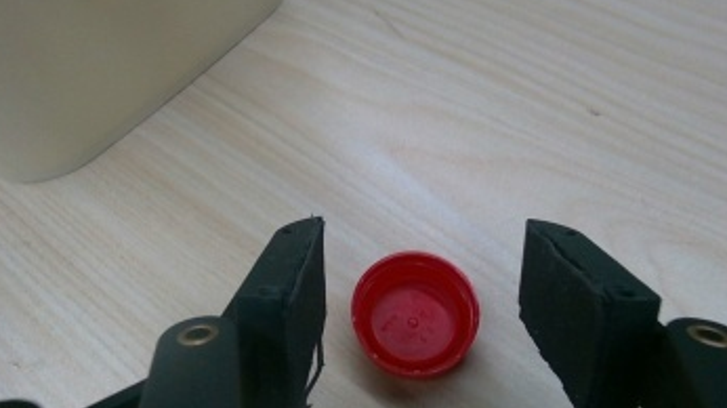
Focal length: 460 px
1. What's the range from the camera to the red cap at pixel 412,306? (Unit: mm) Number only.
127
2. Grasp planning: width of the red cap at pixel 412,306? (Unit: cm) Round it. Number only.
3
